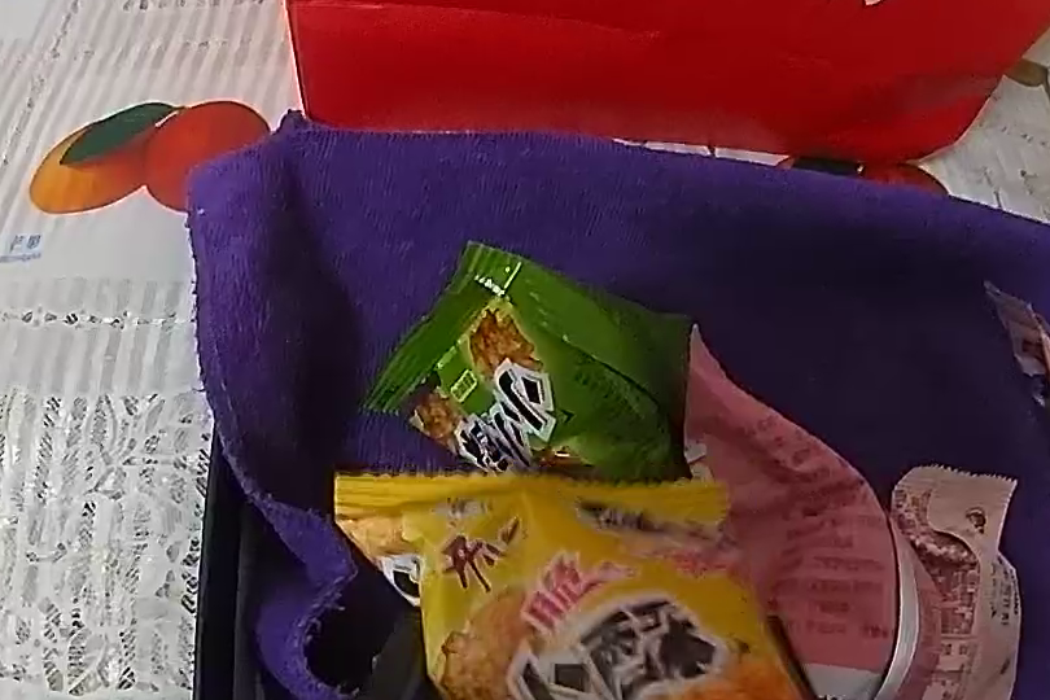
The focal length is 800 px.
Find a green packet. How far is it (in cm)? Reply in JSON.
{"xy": [525, 367], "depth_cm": 14.7}
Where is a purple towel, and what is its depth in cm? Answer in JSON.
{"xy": [835, 297], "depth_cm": 22.3}
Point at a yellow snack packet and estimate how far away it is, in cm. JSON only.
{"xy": [612, 677], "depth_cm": 8.4}
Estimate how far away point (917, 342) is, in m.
0.228
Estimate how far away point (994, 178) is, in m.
0.285
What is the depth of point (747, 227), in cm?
20.9
